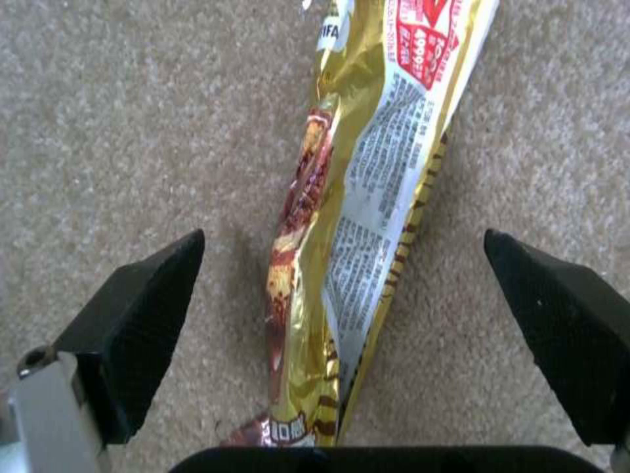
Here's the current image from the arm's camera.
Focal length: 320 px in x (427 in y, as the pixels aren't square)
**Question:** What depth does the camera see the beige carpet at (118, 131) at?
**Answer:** The beige carpet at (118, 131) appears at a camera distance of 14.6 cm.

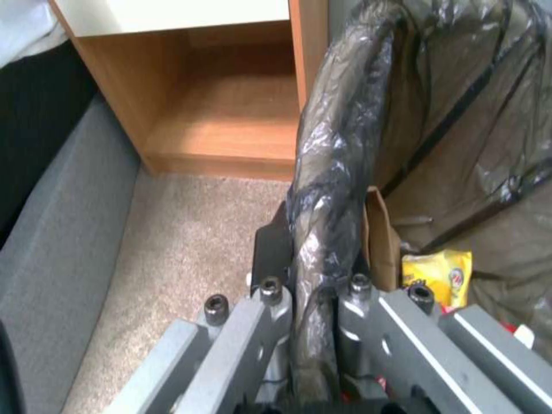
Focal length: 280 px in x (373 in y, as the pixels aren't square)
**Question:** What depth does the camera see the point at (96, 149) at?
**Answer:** The point at (96, 149) appears at a camera distance of 54.7 cm.

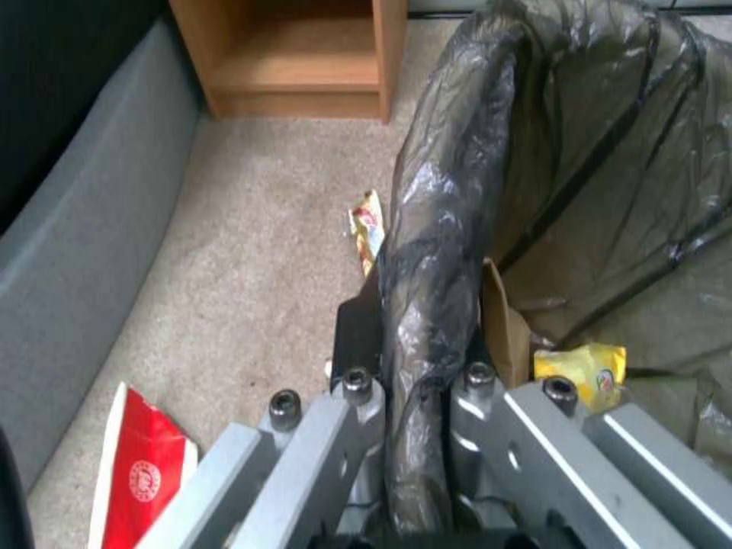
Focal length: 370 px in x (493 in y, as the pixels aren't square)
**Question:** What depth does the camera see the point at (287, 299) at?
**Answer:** The point at (287, 299) appears at a camera distance of 62.8 cm.

